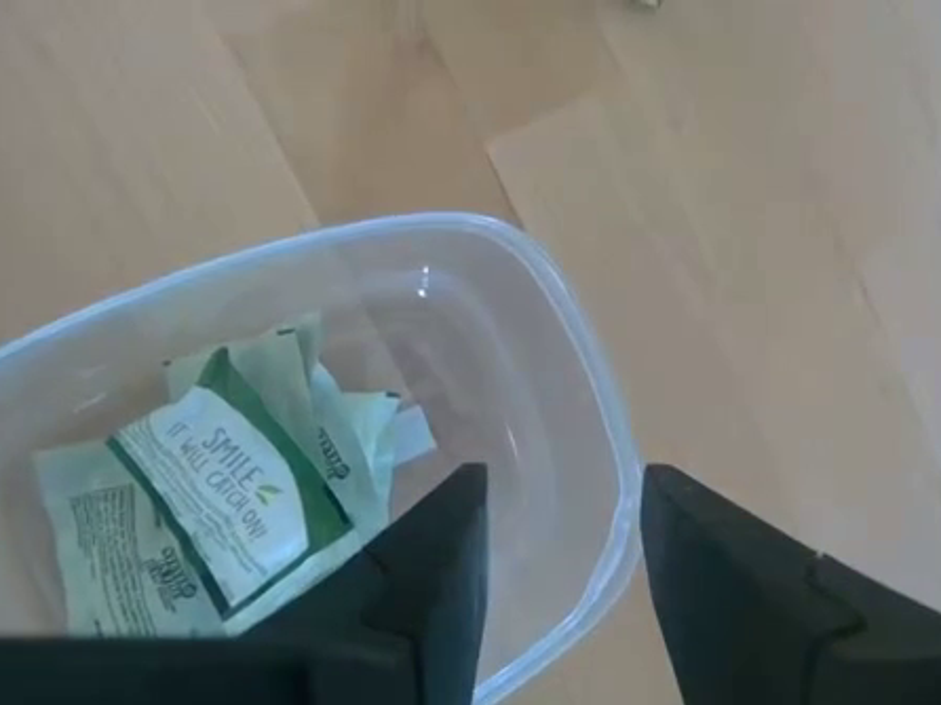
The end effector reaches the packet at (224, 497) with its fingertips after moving 69 millimeters to the left, 19 millimeters down and 32 millimeters forward.
